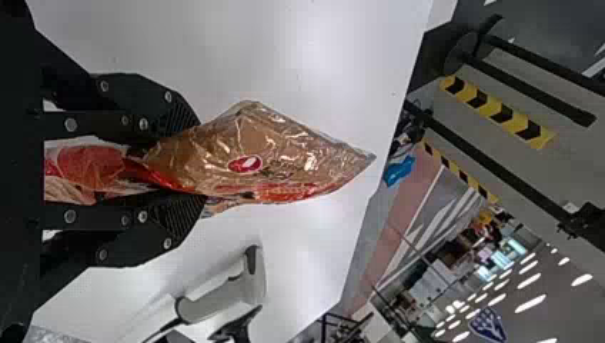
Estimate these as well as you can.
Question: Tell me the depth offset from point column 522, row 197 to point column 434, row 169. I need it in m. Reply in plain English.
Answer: by 1.59 m

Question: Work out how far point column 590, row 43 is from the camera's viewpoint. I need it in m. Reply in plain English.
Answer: I'd estimate 4.31 m.

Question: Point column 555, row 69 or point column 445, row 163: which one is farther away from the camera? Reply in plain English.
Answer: My answer is point column 445, row 163.

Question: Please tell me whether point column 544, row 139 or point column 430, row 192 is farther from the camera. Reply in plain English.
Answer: Point column 430, row 192, it's more distant.

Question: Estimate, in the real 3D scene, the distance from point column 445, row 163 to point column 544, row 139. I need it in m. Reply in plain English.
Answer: I'd say 0.78 m.

